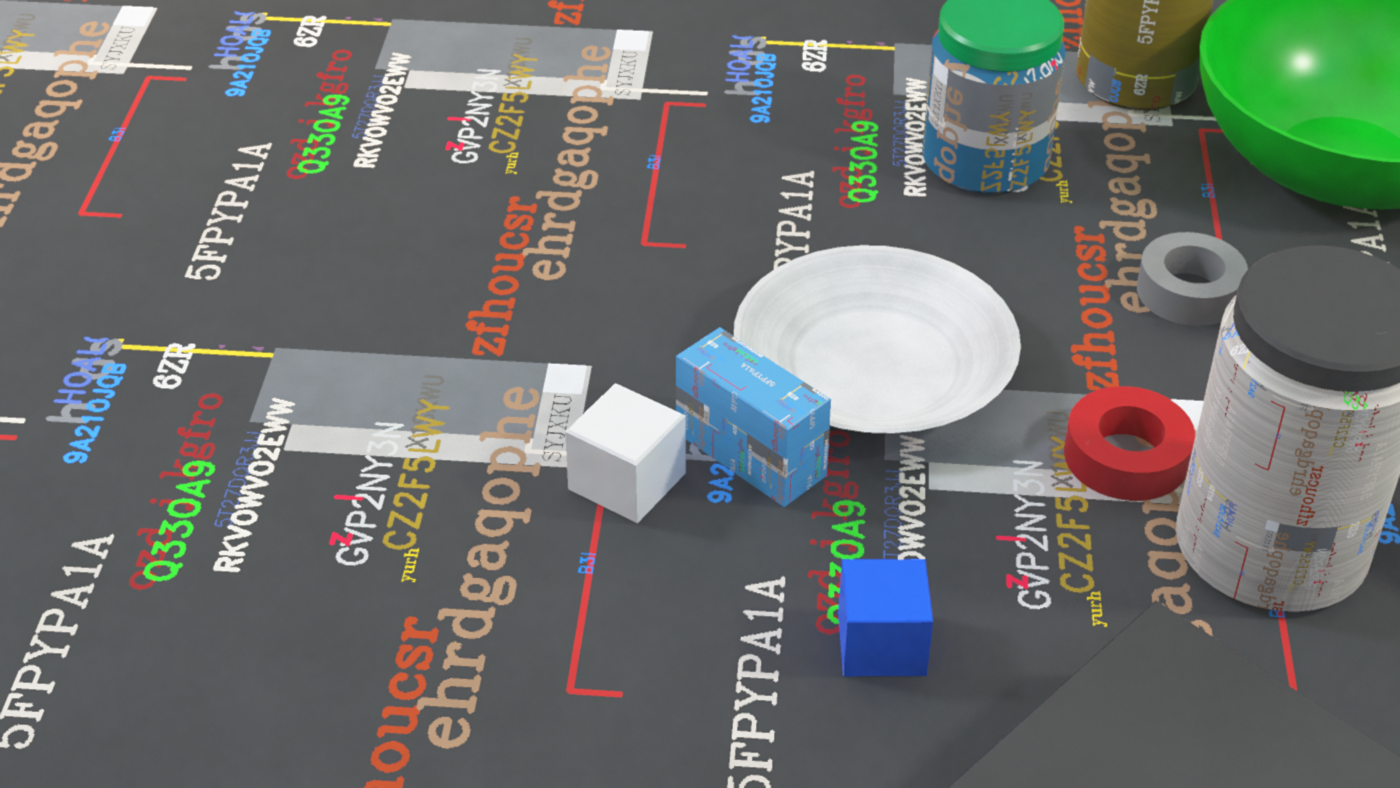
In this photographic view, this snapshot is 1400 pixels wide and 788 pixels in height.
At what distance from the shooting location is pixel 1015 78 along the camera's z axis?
1111mm

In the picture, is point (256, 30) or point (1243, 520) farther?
point (256, 30)

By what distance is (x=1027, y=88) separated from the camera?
43.89 inches

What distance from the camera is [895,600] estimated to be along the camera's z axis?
2.927 feet

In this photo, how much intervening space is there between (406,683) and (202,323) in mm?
275

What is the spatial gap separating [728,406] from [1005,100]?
265 mm

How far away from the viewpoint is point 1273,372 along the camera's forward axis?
2.808 feet

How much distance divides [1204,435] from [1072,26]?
0.457m

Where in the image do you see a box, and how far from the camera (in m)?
[753,416], 0.964 m

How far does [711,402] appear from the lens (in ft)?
3.230

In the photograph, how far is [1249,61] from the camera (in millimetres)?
1215

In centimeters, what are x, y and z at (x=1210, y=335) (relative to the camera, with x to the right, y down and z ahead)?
(26.6, -3.0, 107.8)

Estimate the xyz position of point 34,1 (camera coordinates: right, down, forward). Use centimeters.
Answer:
(-42.2, -24.9, 131.4)

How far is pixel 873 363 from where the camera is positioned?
41.53 inches

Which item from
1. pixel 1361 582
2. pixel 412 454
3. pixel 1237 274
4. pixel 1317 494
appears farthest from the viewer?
pixel 1237 274

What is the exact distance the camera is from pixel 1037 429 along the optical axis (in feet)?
3.363

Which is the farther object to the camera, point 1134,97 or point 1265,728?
point 1134,97
